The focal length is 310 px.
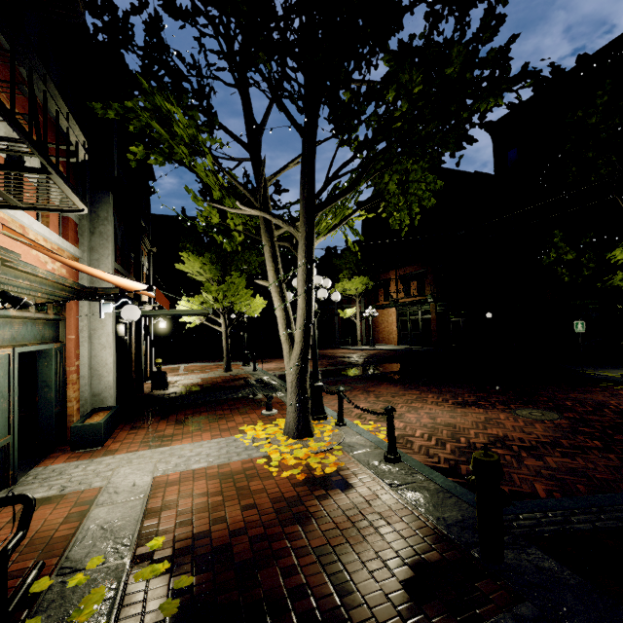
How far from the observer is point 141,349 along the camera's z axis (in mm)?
11586

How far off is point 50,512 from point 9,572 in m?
1.09

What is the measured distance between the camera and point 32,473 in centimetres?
518

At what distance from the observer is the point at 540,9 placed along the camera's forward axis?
76375 millimetres

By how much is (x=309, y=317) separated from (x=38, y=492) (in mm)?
4963

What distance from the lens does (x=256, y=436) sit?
645cm

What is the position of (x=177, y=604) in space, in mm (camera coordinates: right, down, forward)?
(-1108, 2429, 2578)

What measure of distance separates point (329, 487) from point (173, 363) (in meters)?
20.9

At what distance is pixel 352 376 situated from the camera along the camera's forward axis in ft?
46.3

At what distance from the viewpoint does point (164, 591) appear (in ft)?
9.07

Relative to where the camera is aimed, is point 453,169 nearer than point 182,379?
No

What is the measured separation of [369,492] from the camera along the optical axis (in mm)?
4238

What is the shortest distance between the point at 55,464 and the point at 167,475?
2268 mm

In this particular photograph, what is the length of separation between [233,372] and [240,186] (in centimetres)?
1120

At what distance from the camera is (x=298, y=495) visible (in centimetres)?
423

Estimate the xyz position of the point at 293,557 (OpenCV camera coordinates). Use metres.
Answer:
(-0.18, 2.45, 3.11)

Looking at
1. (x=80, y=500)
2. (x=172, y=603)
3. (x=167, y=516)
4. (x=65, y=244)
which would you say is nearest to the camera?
(x=172, y=603)

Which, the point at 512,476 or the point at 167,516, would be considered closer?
the point at 167,516

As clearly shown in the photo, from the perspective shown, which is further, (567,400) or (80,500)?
(567,400)

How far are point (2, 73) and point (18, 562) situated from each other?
6.41 m

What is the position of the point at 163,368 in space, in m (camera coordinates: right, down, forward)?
(-9.03, 3.46, 18.95)

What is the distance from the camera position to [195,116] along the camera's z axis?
6.27 metres

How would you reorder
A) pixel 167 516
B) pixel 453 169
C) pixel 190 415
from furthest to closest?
pixel 453 169
pixel 190 415
pixel 167 516
